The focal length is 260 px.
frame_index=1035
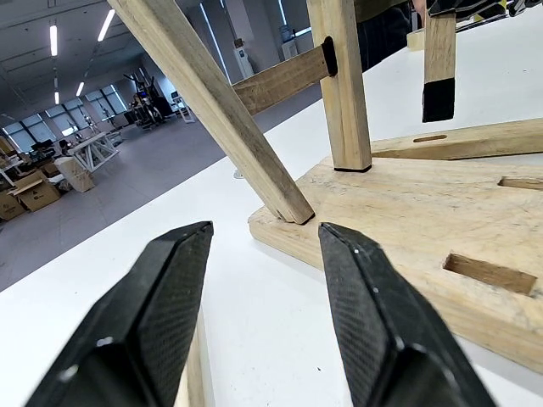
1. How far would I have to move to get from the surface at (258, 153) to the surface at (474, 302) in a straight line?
Around 15.0 centimeters.
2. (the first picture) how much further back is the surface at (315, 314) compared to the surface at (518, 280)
Around 4.9 centimeters.
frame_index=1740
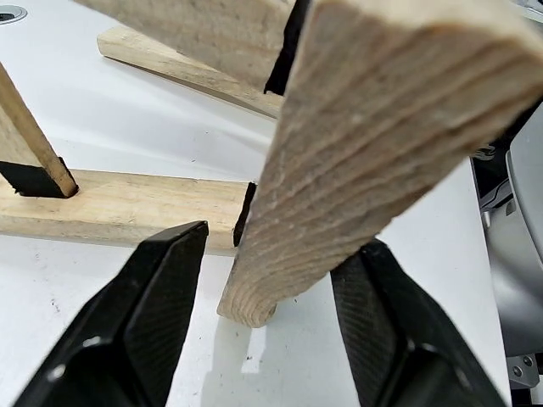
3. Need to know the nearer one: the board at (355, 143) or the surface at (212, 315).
The board at (355, 143).
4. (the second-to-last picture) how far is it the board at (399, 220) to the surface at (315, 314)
Around 8.9 centimeters.
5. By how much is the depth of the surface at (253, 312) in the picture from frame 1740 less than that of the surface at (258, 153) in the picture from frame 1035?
6.5 centimeters.
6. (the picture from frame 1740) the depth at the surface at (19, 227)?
Around 13.6 centimeters.
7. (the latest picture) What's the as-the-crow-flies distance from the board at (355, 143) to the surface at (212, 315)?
Around 11.5 centimeters.
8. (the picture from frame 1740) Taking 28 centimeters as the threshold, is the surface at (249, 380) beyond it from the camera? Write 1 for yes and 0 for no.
0
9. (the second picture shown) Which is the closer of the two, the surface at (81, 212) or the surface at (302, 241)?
The surface at (302, 241).
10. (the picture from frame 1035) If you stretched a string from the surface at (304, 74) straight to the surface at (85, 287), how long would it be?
Around 33.1 centimeters.
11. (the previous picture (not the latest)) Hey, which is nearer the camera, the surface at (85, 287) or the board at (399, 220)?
The board at (399, 220).
